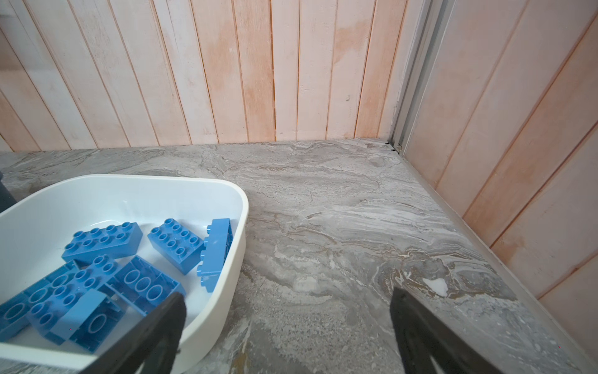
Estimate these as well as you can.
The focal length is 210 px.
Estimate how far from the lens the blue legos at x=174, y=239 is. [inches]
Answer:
9.0 inches.
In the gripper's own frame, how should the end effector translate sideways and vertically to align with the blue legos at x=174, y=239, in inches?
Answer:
4.6 inches to the left, 2.7 inches down.
